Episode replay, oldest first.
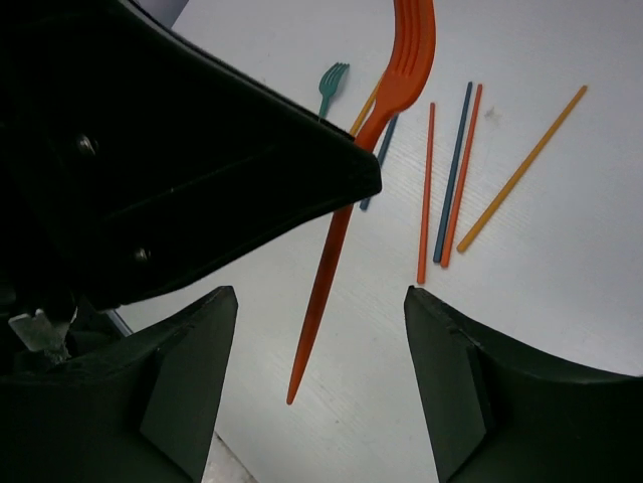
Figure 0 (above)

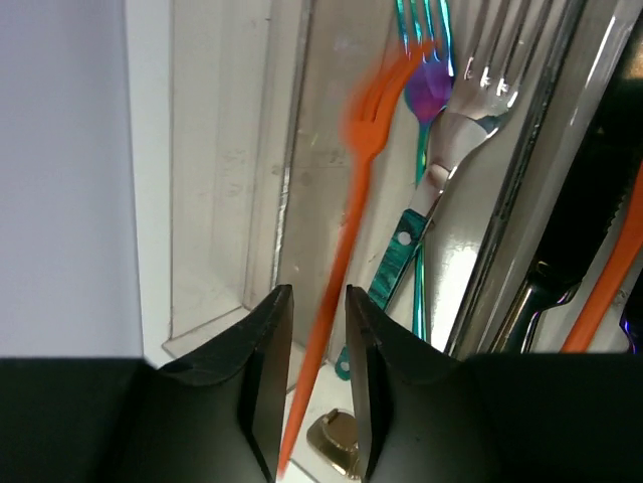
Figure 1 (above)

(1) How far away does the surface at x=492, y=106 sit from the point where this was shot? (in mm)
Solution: about 157 mm
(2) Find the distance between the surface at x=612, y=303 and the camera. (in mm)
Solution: about 149 mm
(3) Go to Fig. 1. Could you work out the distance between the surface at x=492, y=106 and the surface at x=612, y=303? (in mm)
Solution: about 89 mm
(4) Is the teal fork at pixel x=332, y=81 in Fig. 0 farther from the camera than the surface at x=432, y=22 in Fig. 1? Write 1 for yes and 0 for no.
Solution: 1
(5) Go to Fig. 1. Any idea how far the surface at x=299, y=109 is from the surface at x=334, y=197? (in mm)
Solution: about 52 mm
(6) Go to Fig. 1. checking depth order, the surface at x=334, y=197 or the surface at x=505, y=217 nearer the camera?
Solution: the surface at x=505, y=217
